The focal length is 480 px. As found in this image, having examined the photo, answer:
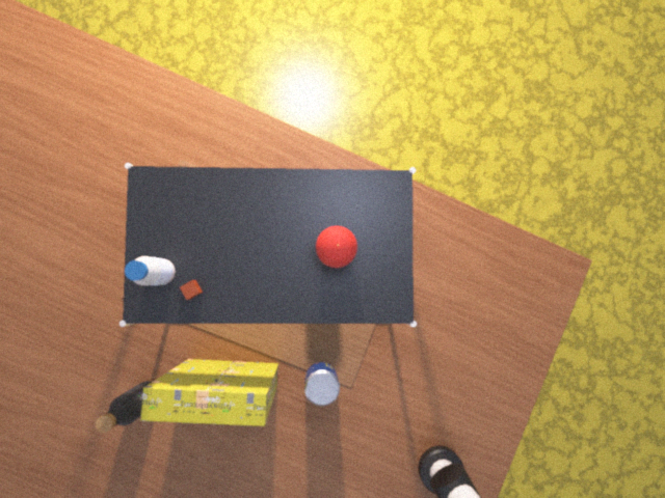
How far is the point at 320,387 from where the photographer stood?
1.006 m

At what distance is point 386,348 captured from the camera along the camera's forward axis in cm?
113.0

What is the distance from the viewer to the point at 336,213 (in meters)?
0.857

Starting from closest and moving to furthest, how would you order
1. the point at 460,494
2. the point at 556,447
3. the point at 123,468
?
the point at 460,494 < the point at 123,468 < the point at 556,447

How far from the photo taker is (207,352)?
3.644ft

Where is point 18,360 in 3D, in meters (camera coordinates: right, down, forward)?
(-0.713, 0.253, 1.091)

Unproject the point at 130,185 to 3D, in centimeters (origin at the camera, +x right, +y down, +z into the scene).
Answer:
(-35.5, -11.2, 84.4)

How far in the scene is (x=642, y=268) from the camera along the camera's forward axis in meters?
1.842

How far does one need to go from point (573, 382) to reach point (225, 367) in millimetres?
1390

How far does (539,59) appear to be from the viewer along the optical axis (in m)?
1.879

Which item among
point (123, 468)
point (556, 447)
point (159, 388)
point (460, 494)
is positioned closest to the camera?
point (159, 388)

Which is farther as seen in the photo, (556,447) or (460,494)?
(556,447)

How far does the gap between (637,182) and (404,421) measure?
1.421 meters

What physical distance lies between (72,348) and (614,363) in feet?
5.962

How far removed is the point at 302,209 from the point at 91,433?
731 mm

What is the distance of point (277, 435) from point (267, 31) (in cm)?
146.3

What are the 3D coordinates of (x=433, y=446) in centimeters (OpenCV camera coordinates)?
(23.5, 45.9, 111.4)

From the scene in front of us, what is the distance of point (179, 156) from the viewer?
113.8 centimetres

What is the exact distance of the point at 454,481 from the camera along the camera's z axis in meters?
0.944

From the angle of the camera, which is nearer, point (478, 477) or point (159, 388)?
point (159, 388)

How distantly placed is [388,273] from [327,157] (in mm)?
414

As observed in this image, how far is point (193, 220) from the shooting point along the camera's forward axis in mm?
845

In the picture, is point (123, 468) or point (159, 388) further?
point (123, 468)
